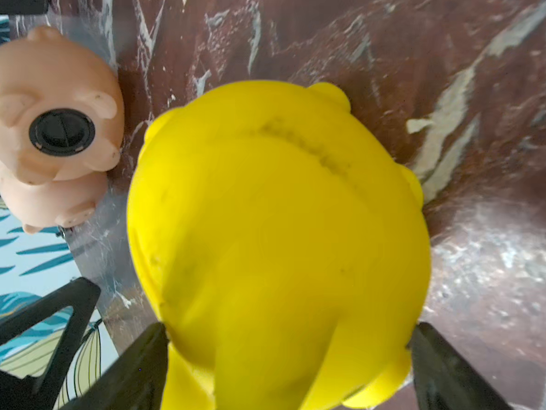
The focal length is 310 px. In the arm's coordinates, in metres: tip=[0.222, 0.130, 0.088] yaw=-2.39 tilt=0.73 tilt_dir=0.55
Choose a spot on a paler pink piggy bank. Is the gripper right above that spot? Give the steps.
Paler pink piggy bank: pixel (46, 92)
Spot straight below the gripper: (288, 338)
Offset right in the image ~ -0.238 m
Offset up in the image ~ 0.049 m
Image right, in the arm's axes = (cos(yaw), sin(yaw)) = (cos(-2.39), sin(-2.39)) = (-0.731, -0.683)
Image up, in the arm's axes = (-sin(yaw), cos(yaw)) = (0.683, -0.731)
Move = offset right * image right + offset up * image up = -0.238 * (-0.731, -0.683) + 0.049 * (0.683, -0.731) = (0.207, 0.127) m
Target = tip + move = (0.222, 0.130) + (0.207, 0.127) = (0.429, 0.257) m
Distance to move = sqrt(0.207**2 + 0.127**2) = 0.243 m
Lined up (within 0.02 m)? 0.243 >= 0.02, so no
